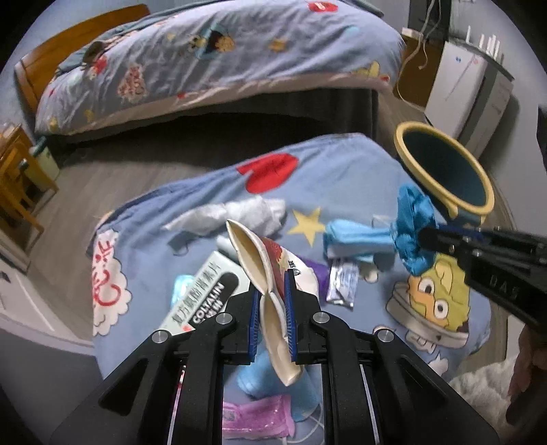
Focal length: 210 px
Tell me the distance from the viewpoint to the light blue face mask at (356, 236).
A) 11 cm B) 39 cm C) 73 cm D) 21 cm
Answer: D) 21 cm
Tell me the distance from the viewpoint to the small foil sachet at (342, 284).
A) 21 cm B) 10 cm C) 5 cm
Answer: A) 21 cm
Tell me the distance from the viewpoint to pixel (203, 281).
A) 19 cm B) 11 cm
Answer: A) 19 cm
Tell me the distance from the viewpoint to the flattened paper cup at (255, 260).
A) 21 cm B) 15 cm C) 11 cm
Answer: C) 11 cm
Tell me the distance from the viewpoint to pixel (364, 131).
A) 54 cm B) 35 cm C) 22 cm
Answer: A) 54 cm
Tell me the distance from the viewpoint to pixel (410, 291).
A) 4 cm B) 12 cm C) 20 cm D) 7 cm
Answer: C) 20 cm
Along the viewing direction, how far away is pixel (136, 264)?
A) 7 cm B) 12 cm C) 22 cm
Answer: C) 22 cm
